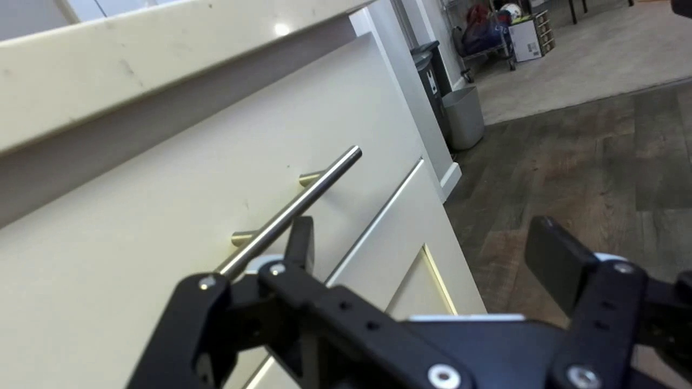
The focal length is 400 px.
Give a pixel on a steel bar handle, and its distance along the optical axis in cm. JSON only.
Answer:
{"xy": [303, 200], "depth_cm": 26.5}

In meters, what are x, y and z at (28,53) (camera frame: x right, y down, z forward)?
(-0.141, -0.062, 0.174)

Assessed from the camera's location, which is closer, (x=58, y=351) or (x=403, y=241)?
(x=58, y=351)

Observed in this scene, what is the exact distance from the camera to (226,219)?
255mm

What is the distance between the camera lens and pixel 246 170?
0.272 meters

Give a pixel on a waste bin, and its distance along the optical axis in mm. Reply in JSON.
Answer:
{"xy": [464, 119], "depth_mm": 2097}

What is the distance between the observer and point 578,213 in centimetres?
135.0

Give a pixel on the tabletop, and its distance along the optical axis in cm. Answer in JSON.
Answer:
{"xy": [178, 48], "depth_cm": 22.7}

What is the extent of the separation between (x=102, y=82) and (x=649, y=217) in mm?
1441

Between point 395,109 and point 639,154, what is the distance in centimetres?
147.5

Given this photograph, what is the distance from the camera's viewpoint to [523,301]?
1.131 m

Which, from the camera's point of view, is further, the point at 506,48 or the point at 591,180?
the point at 506,48

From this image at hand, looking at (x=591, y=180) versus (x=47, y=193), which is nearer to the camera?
(x=47, y=193)

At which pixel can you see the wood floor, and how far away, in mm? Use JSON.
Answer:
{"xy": [567, 157], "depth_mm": 1685}

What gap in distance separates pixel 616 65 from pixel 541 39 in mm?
752

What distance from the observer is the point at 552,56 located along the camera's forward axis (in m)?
2.977

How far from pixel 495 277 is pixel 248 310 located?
4.170 ft

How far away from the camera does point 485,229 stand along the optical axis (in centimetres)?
150.4

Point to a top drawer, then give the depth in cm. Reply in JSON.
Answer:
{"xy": [190, 178], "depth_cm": 24.0}

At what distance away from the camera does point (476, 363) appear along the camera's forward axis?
81mm

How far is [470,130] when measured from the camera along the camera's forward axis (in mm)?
2129

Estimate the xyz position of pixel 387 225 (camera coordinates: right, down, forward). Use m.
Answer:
(0.039, 0.030, 0.394)
